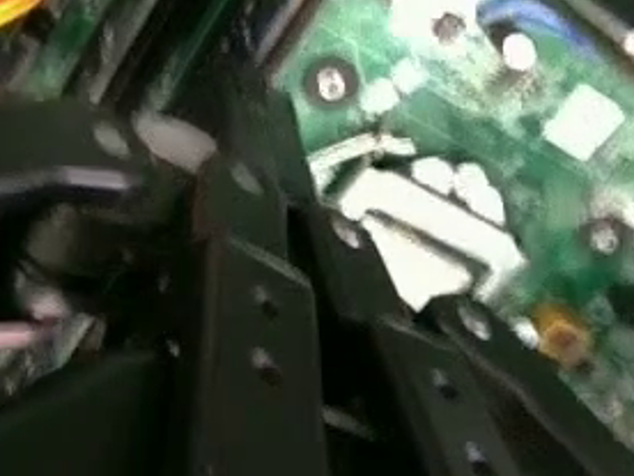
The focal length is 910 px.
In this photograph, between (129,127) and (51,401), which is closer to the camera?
(51,401)

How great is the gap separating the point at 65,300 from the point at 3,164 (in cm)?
2.1

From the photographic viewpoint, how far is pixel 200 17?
17.6 cm

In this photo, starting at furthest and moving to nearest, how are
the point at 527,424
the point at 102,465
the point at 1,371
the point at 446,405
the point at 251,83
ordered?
1. the point at 1,371
2. the point at 251,83
3. the point at 527,424
4. the point at 446,405
5. the point at 102,465

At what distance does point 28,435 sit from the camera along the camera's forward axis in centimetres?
7.3

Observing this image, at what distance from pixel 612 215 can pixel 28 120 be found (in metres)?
0.150

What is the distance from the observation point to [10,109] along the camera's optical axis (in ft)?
0.355

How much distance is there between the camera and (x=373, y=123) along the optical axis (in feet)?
0.650

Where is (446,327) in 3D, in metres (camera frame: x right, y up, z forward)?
(0.017, -0.012, 0.126)

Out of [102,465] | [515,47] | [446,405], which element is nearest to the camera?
[102,465]

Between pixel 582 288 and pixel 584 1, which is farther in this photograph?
pixel 582 288

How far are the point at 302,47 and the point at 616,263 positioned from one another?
0.093m

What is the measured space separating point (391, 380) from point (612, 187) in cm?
13.2

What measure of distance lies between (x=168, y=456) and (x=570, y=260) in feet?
0.542

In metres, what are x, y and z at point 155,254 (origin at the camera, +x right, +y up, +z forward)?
(-0.021, -0.002, 0.117)

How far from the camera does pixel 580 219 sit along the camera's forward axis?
8.59 inches

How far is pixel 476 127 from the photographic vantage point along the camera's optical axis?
0.662 feet

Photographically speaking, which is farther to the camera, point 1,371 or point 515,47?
point 1,371

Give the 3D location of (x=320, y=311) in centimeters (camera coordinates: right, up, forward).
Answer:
(0.0, -0.9, 11.6)

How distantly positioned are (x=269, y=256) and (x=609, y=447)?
1.90 inches

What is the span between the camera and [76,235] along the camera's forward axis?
110mm

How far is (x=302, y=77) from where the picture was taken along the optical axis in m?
0.190

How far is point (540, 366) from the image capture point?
0.423 ft
